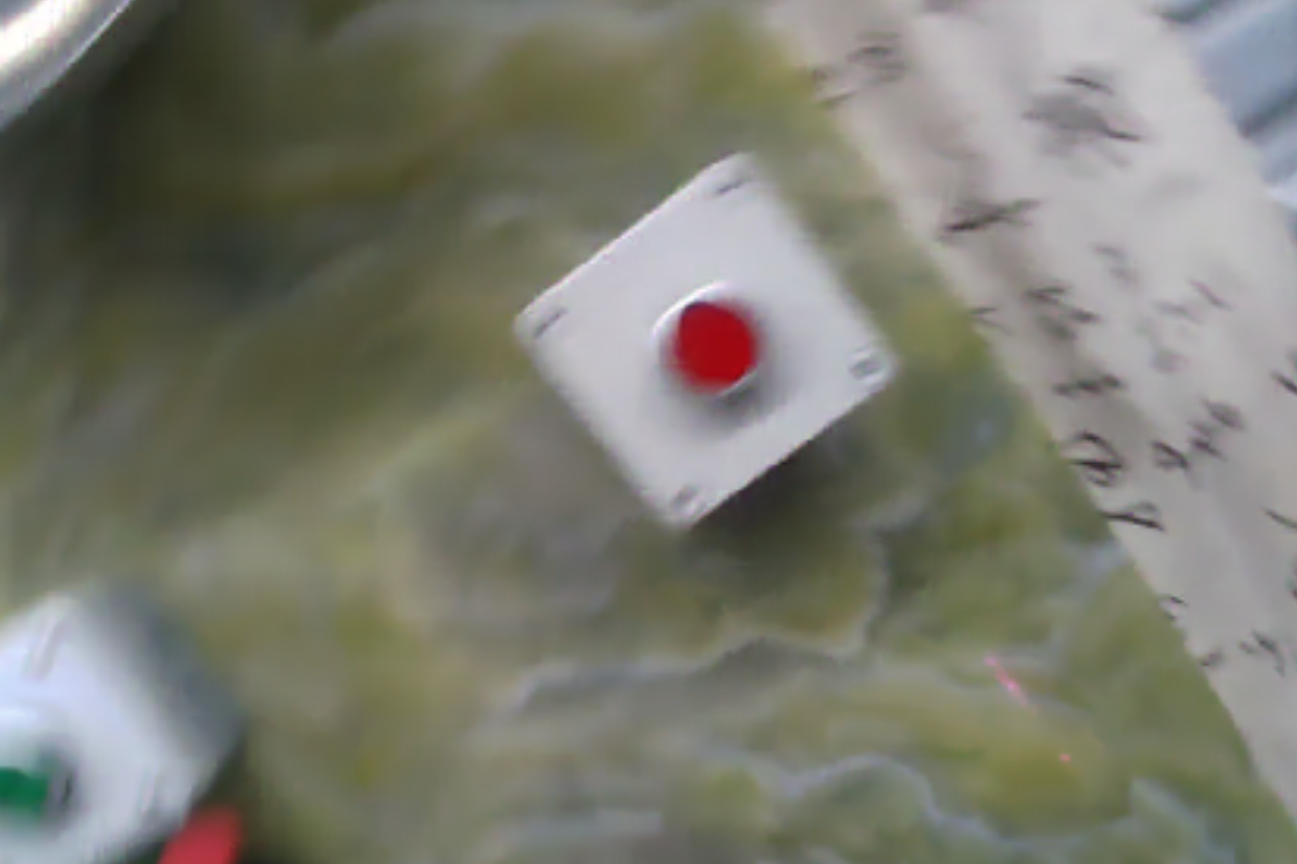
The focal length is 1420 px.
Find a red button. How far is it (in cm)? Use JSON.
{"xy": [714, 340], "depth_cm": 36.2}
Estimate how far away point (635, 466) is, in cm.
38.0
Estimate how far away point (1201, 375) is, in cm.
45.6
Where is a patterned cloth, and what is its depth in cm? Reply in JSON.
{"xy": [1009, 83], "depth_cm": 43.4}
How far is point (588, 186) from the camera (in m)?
0.452
